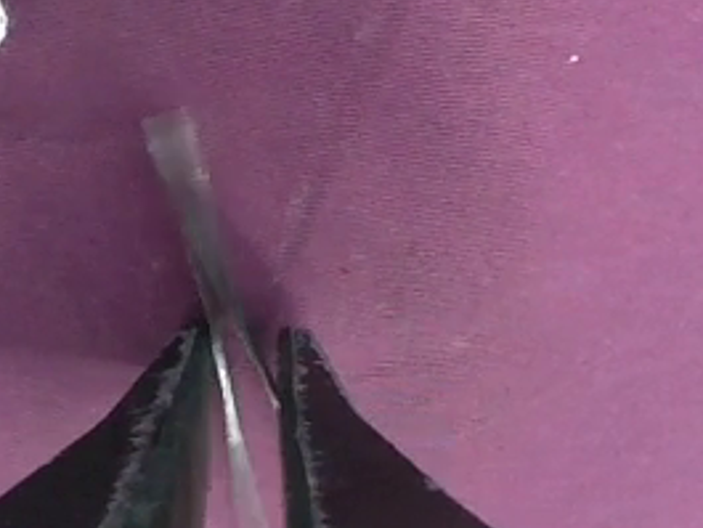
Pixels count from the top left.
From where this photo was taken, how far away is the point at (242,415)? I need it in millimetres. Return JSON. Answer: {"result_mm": 158}
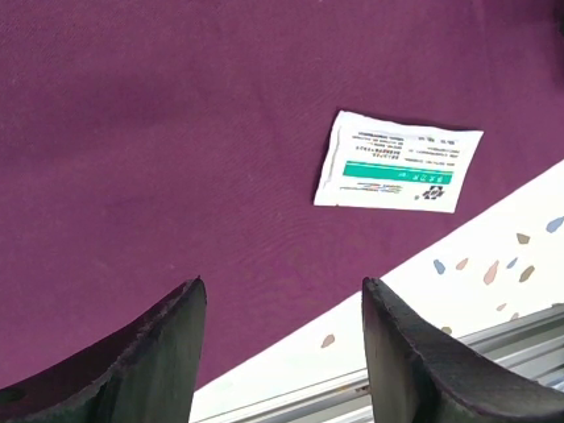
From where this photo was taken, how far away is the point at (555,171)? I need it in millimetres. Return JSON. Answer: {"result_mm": 324}
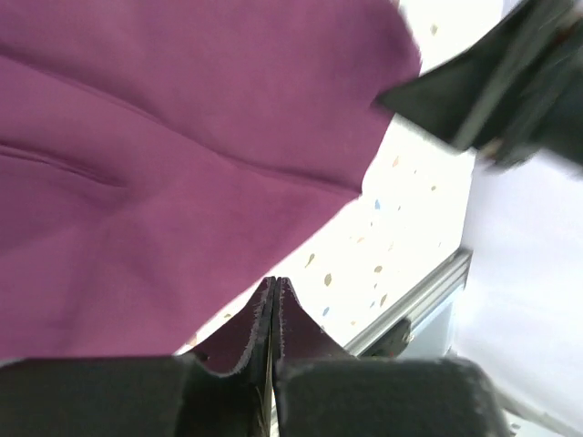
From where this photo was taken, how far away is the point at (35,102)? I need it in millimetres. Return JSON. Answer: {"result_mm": 172}
